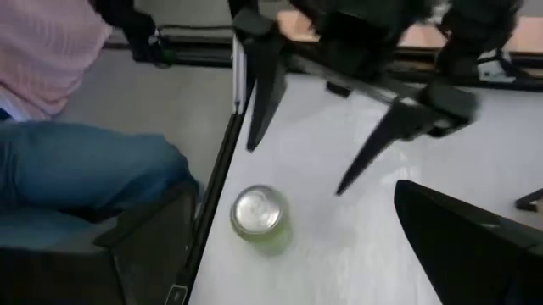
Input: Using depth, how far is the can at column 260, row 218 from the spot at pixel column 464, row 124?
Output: Just about 19.8 centimetres.
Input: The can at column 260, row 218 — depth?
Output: Approximately 29.0 centimetres.
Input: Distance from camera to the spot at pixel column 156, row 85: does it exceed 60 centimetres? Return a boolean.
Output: True
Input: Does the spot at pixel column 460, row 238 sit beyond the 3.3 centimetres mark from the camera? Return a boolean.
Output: True
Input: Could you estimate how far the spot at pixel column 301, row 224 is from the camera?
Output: Roughly 40.0 centimetres.
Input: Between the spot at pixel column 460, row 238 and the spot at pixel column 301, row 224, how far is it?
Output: It's about 33.6 centimetres.
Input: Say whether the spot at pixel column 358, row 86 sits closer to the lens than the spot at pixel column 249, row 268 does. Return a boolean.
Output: True
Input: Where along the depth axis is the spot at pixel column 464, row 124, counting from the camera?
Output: The depth is 17.7 centimetres.
